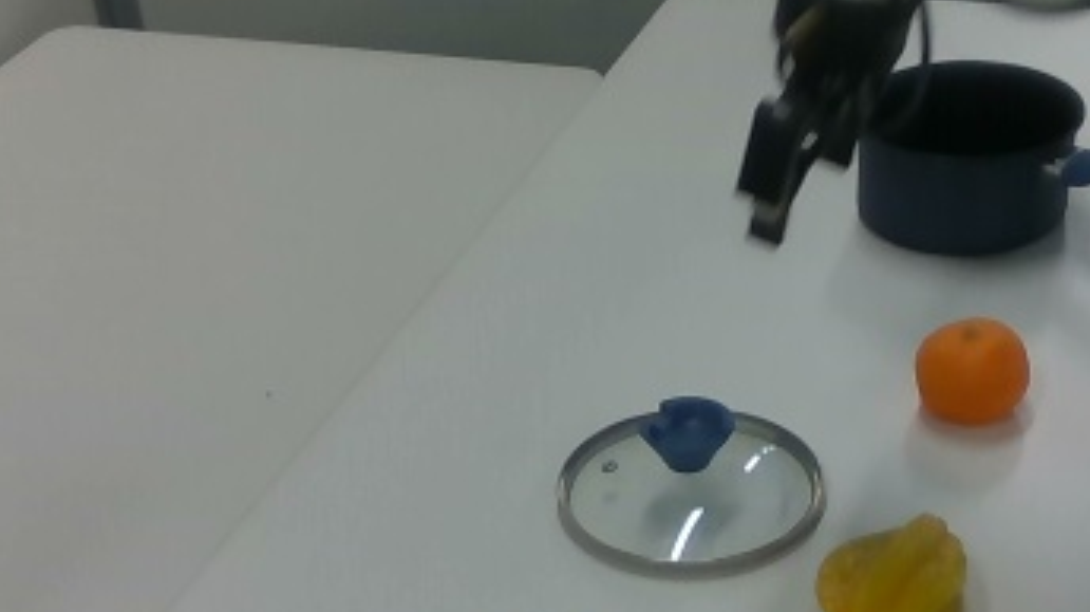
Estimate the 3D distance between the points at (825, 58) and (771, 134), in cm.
4.9
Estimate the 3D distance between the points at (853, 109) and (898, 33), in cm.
11.7
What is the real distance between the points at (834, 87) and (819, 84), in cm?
2.1
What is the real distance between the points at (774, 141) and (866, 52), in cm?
6.7
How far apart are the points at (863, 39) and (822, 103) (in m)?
0.046
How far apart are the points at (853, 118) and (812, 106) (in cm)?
10.4
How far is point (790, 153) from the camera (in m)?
1.043
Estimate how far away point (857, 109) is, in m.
1.137
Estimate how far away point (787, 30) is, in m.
1.038
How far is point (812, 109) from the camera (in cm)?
105.2
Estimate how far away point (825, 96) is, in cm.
105.5
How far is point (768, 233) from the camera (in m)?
1.103
